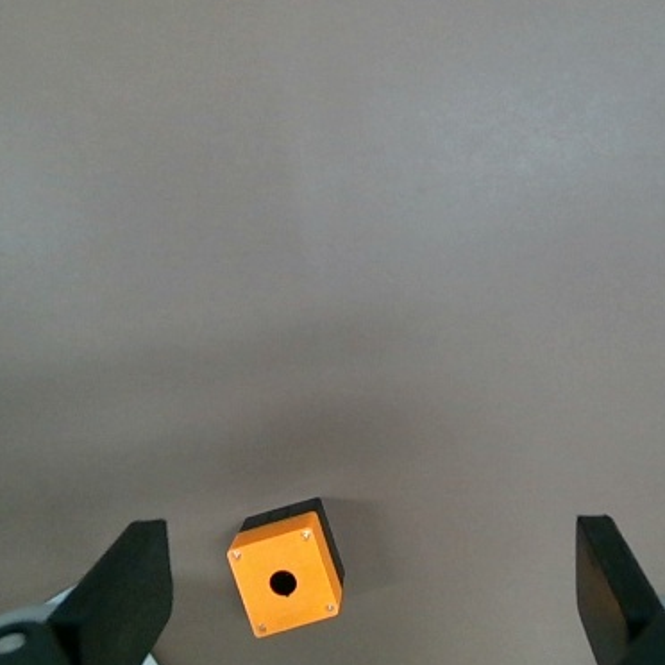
In the wrist camera image, what side-to-side and up-down translation aligns the tool tip with the orange box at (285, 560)?
Just 3.7 in left and 8.4 in down.
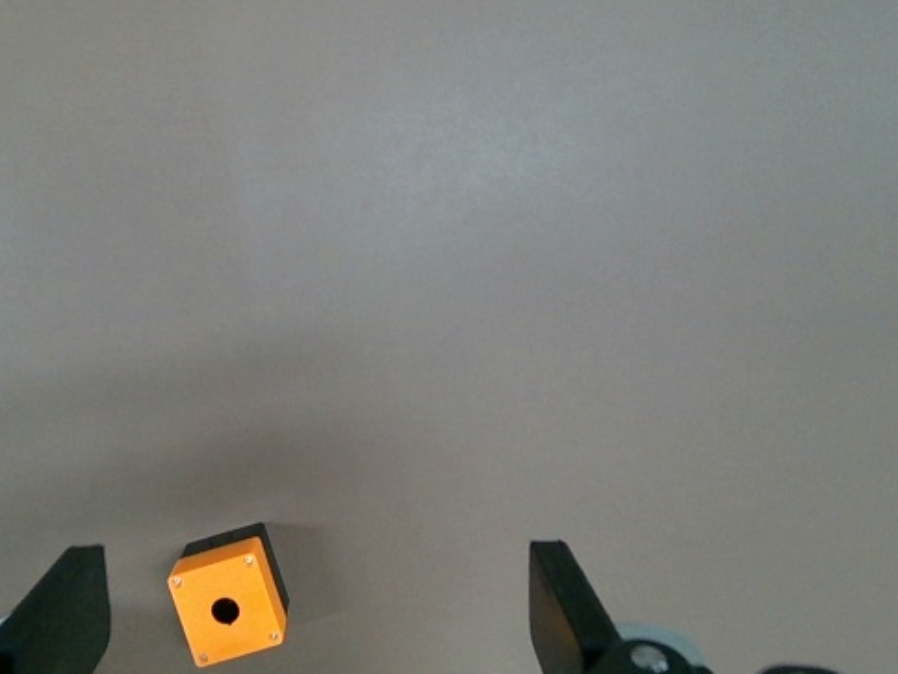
In the wrist camera image, what side-to-side and up-down translation aligns the tool tip with the orange box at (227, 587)?
Just 3.7 in left and 8.4 in down.
